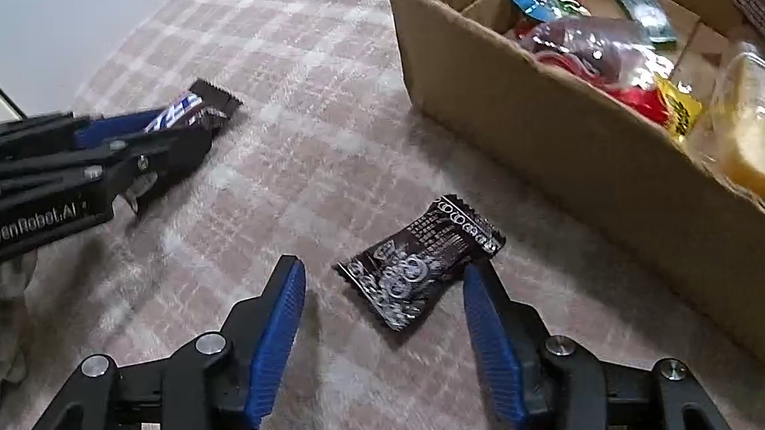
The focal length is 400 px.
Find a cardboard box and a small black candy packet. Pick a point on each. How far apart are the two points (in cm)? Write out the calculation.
Cardboard box: pixel (573, 146), depth ≈ 9.7 cm
Small black candy packet: pixel (420, 270), depth ≈ 12.4 cm
Offset across the image ≈ 5.4 cm
Depth offset = 12.4 - 9.7 = 2.7 cm
Total distance = sqrt(offset across the image^2 + depth offset^2) = sqrt(5.4^2 + 2.7^2) = 6.0 cm
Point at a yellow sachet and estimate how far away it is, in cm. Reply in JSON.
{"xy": [678, 107], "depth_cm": 12.5}
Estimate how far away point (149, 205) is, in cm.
17.1
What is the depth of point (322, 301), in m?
0.131
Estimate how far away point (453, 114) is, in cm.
14.3
